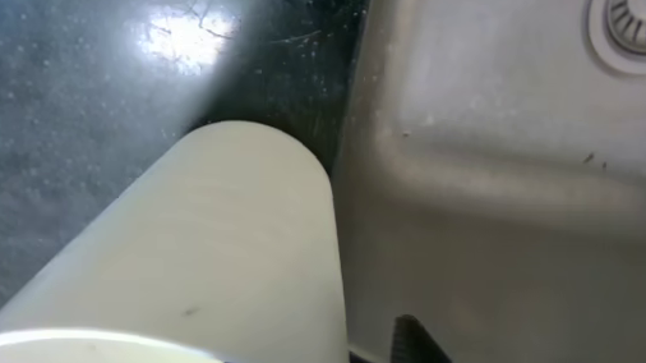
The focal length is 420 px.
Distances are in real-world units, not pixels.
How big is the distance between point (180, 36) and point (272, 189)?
0.183 feet

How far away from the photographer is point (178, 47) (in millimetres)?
128

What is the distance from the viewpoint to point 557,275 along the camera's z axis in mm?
325

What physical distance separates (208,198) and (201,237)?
1.4 centimetres

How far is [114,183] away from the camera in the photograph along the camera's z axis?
160 millimetres

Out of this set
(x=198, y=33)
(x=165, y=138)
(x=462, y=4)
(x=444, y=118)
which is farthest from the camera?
(x=444, y=118)

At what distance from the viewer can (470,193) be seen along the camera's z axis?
35.7 centimetres

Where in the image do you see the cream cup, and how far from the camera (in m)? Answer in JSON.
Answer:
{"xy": [192, 274], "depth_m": 0.077}

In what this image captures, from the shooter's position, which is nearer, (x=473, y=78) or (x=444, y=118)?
(x=473, y=78)

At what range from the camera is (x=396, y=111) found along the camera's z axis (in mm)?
325

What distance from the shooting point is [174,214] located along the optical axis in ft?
0.30

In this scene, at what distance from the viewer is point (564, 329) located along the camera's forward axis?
290 mm

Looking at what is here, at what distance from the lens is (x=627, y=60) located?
29.7cm

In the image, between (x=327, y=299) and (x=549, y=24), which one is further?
(x=549, y=24)

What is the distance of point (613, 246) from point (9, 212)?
1.394ft

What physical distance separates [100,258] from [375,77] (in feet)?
0.83

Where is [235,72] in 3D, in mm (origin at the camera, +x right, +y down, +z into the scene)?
(-27, -34, 130)

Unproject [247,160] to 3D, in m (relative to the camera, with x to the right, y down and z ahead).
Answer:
(-0.021, -0.006, 0.117)
